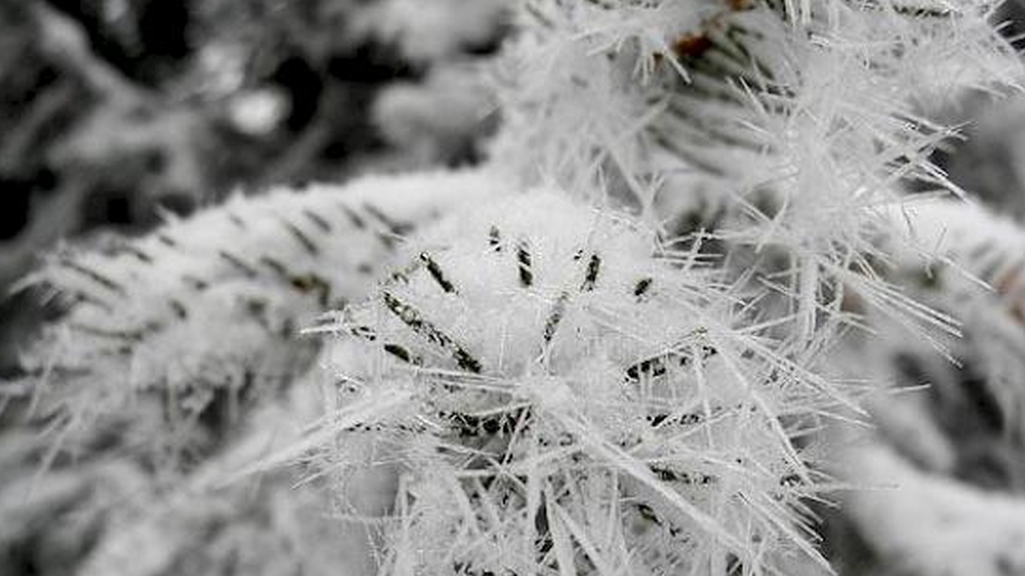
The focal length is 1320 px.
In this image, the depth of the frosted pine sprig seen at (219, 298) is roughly 26.4 cm.
